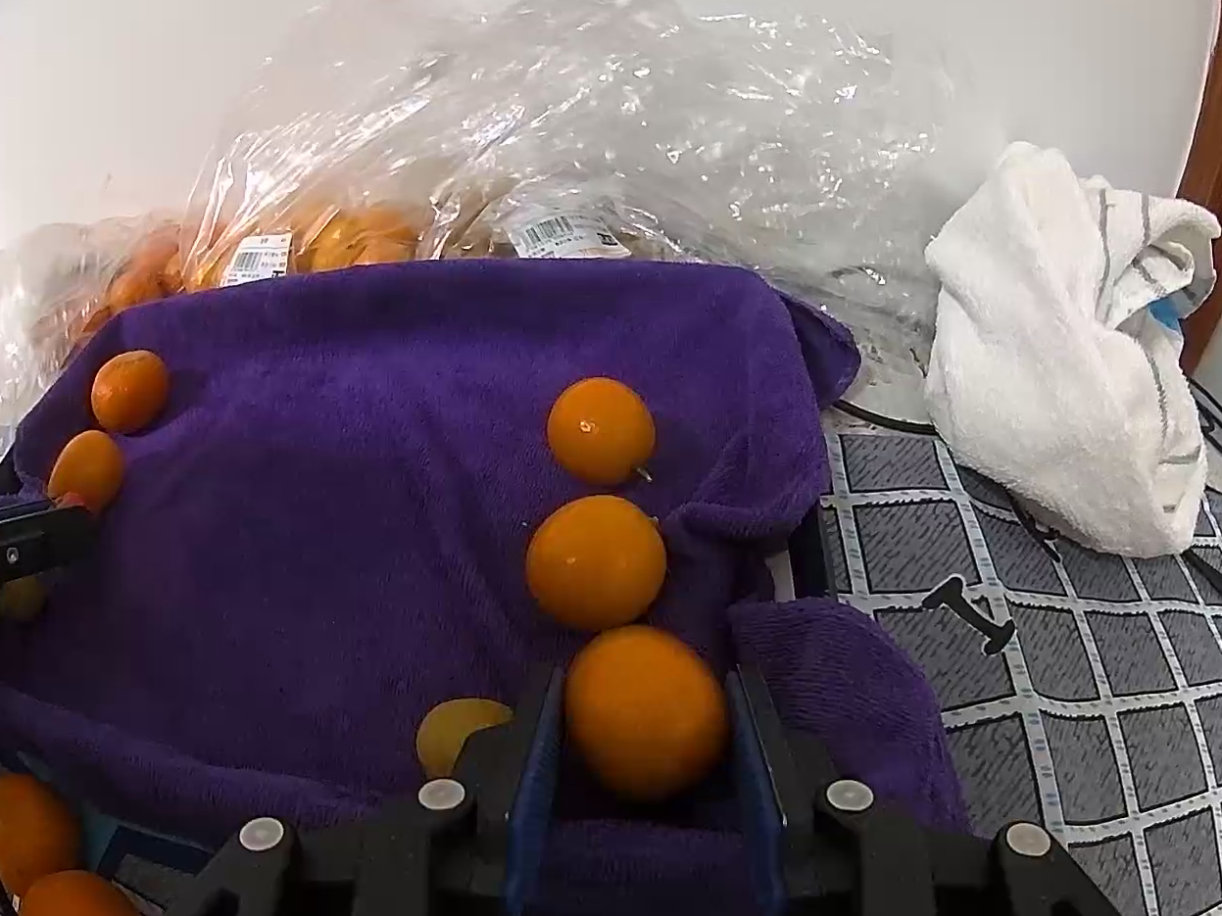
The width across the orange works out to 31 millimeters.
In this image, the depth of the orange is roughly 109 millimeters.
